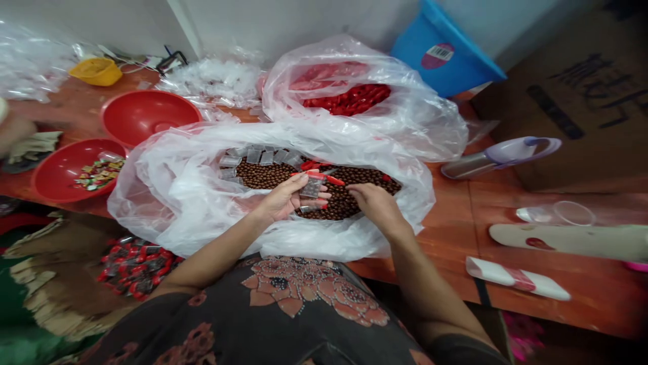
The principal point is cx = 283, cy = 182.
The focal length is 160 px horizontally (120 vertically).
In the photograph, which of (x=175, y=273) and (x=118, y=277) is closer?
(x=175, y=273)

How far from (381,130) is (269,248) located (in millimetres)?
450

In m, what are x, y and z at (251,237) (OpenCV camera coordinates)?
(-0.056, 0.128, 0.279)

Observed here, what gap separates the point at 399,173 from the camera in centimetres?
32.8

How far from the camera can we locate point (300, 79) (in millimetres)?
487

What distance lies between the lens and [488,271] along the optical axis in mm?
340

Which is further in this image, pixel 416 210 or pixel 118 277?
pixel 118 277

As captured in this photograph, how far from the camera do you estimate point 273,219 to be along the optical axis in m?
0.278

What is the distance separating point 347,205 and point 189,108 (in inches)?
23.92

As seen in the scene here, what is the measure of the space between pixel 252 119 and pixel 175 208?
1.484 ft

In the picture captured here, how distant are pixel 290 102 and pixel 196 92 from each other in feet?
1.503

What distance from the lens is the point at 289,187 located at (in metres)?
0.275

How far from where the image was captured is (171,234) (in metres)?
0.329

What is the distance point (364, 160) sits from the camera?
1.089 ft

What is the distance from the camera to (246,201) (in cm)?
41.2

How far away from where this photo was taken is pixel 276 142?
0.389 meters

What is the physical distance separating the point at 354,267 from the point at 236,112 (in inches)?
28.51

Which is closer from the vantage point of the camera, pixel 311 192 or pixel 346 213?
pixel 311 192

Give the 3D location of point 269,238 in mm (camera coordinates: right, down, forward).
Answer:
(-28, 152, 327)

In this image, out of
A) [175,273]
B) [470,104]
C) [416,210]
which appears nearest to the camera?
[175,273]

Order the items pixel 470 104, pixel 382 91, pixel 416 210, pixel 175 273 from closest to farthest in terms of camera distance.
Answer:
pixel 175 273 → pixel 416 210 → pixel 382 91 → pixel 470 104

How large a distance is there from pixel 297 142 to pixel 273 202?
0.704ft

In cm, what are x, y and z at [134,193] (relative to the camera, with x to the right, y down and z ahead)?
(-36.4, 3.5, 38.8)
